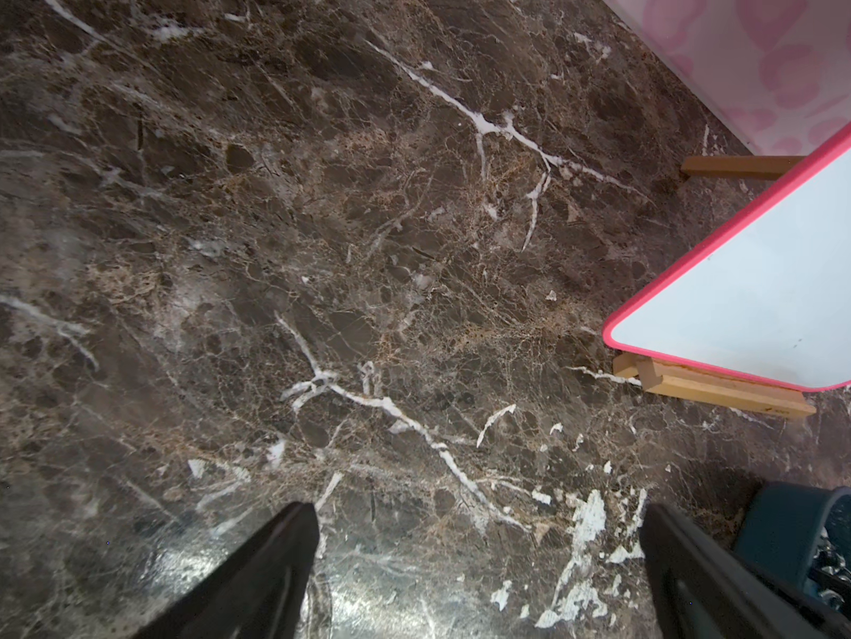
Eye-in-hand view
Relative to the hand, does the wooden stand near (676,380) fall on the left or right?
right
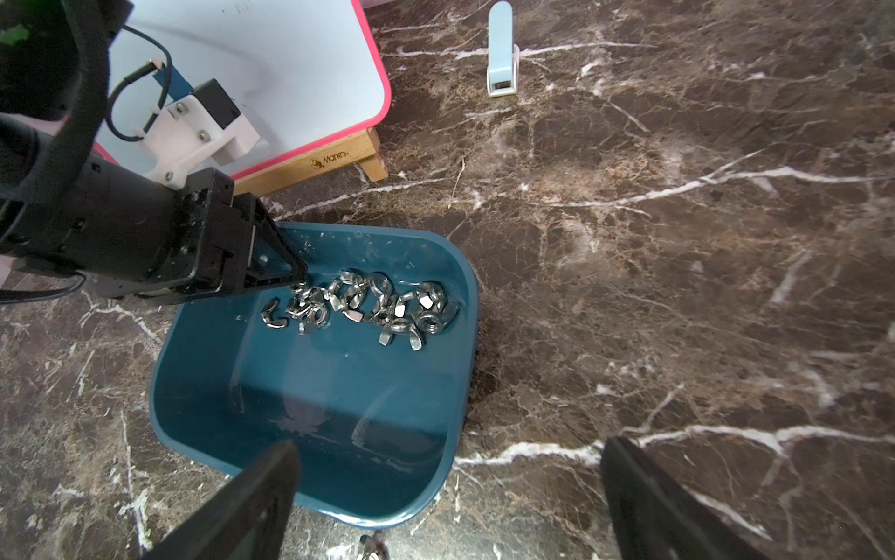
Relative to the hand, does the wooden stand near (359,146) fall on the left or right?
left
